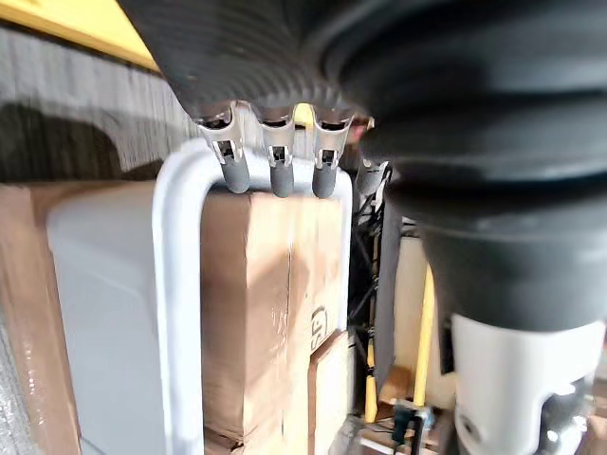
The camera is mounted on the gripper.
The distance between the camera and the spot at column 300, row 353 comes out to 41 centimetres.
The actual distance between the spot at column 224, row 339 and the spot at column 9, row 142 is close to 51 centimetres.
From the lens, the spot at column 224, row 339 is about 28 centimetres away.
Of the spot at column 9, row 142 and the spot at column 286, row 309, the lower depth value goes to the spot at column 286, row 309.
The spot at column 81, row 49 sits 52 centimetres from the camera.
